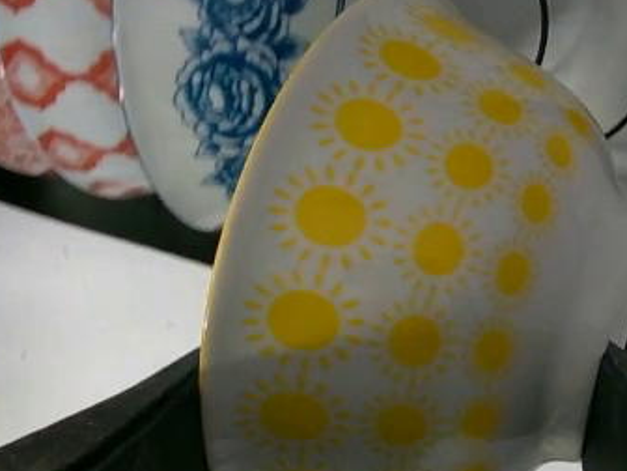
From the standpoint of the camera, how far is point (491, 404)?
4.63 inches

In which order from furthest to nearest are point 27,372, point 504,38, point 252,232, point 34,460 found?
point 27,372 > point 504,38 > point 252,232 > point 34,460

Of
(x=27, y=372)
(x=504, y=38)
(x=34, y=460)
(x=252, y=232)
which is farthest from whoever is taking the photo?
(x=27, y=372)

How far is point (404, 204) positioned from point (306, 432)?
39mm

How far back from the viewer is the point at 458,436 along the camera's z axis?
0.118 m

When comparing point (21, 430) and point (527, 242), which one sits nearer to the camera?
point (527, 242)

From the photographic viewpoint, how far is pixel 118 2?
16.2 cm

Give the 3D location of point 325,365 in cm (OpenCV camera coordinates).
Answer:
(0.2, 2.0, 11.2)

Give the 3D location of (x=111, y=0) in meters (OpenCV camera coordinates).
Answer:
(-0.046, -0.054, 0.181)

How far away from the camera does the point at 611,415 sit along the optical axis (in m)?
0.106

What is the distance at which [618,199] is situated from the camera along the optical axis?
0.131 meters

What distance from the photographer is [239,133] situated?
0.174 m

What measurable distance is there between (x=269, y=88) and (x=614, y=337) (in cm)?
9.1

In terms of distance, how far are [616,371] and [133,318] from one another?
344 millimetres

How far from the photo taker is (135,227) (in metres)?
0.277

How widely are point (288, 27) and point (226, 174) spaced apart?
40 millimetres

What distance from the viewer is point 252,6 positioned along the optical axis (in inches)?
6.35

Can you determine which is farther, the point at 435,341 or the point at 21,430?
the point at 21,430

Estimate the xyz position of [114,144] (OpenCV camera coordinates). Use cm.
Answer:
(-5.1, -2.3, 20.2)

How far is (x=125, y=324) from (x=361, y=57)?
336 millimetres

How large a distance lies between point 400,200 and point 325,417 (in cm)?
3.5

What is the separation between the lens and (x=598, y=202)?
12.6cm

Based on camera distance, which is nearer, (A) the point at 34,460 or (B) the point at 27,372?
(A) the point at 34,460
